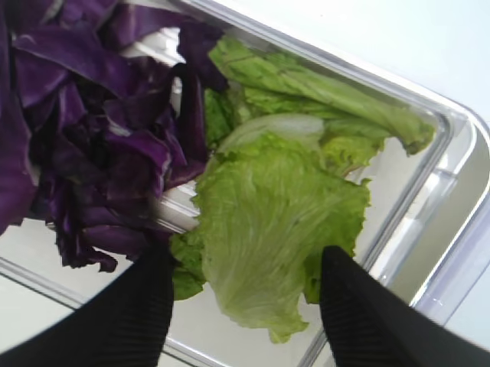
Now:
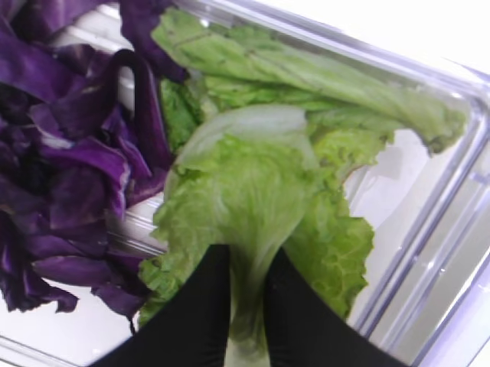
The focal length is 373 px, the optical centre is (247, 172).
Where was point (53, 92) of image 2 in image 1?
[126, 90]
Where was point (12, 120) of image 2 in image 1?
[90, 110]
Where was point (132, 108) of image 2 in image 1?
[177, 110]
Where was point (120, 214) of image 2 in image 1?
[158, 195]
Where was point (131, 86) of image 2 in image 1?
[178, 92]
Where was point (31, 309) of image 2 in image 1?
[79, 267]
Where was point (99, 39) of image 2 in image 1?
[158, 54]
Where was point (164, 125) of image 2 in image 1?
[203, 124]
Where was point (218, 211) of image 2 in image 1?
[247, 187]
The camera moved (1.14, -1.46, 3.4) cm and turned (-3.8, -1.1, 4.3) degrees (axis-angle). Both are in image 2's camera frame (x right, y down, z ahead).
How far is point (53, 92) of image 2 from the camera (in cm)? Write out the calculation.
Match in image 1: (126, 90)
Lens distortion: small
With the camera's turn undone = (126, 90) rotated by (3.8, 1.1, -4.3) degrees = (125, 73)
Shift in x = 125 - 53 = 72 px
Pixels from centre = 125 - 247 = -122 px
Depth = (focal length × move right - pixels from centre × move ahead) / shift = (373 × 1.14 - (-122) × 3.4) / 72 = (425.22 - (-414.8)) / 72 = 840.02 / 72 = 11.7 cm
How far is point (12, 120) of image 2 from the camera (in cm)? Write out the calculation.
Match in image 1: (90, 110)
Lens distortion: small
With the camera's turn undone = (90, 110) rotated by (3.8, 1.1, -4.3) degrees = (91, 97)
Shift in x = 91 - 12 = 79 px
Pixels from centre = 91 - 247 = -156 px
Depth = (focal length × move right - pixels from centre × move ahead) / shift = (373 × 1.14 - (-156) × 3.4) / 79 = (425.22 - (-530.4)) / 79 = 955.62 / 79 = 12.1 cm
